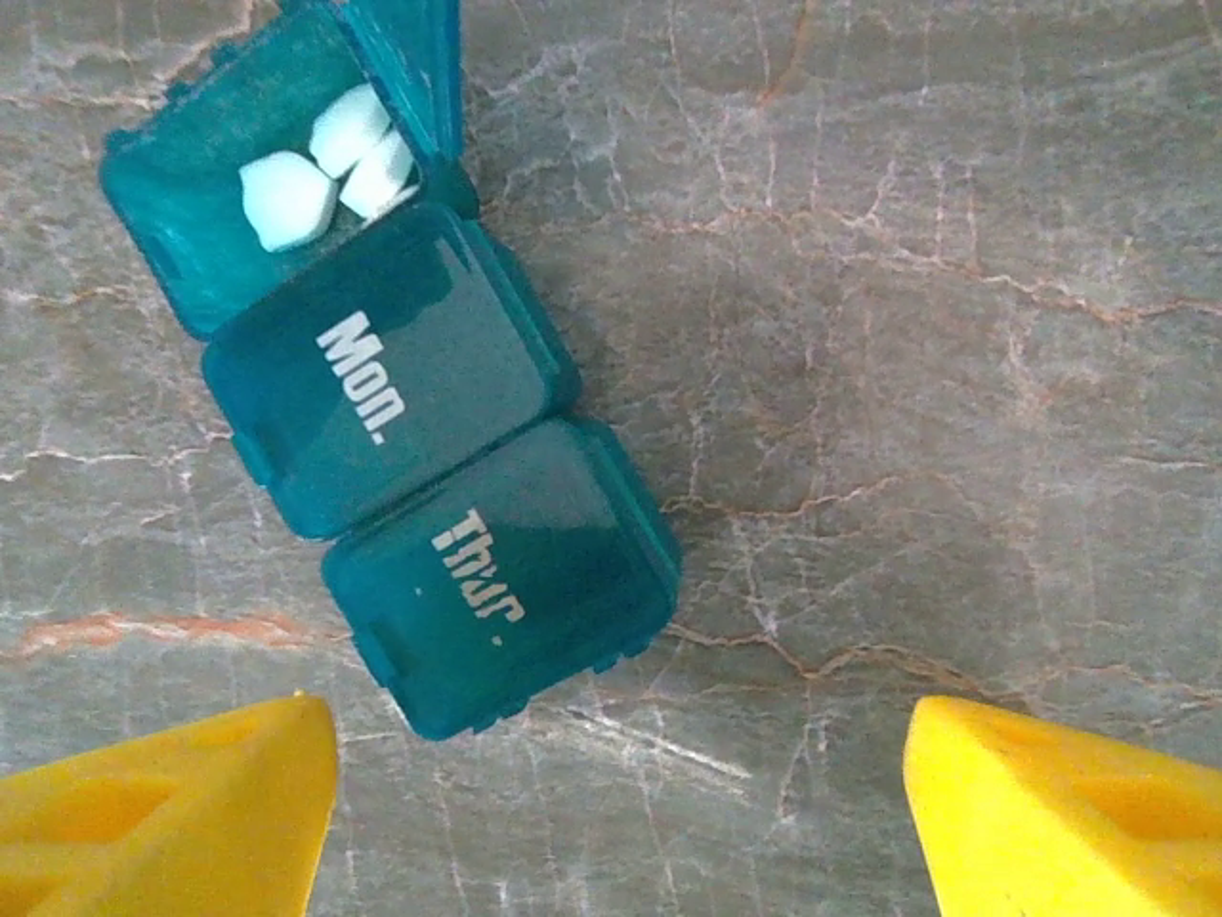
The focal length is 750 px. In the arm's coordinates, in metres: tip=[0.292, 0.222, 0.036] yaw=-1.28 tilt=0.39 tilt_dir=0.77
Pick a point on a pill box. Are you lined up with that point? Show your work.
Pill box: at (527, 572)
Spot straight below the gripper: (645, 672)
Error right in the image ≈ -0.010 m
Error up in the image ≈ 0.022 m
Image right, in the arm's axes = (cos(yaw), sin(yaw)) = (cos(-1.28), sin(-1.28)) = (0.287, -0.958)
Image up, in the arm's axes = (-sin(yaw), cos(yaw)) = (0.958, 0.287)
Move = error right × image right + error up × image up = -0.010 × (0.287, -0.958) + 0.022 × (0.958, 0.287) = (0.018, 0.016) m
Target = tip + move = (0.292, 0.222) + (0.018, 0.016) = (0.310, 0.238) m
Distance to move = √(0.018² + 0.016²) = 0.024 m
Lined up (within 0.02 m)? 0.024 ≥ 0.02, so no
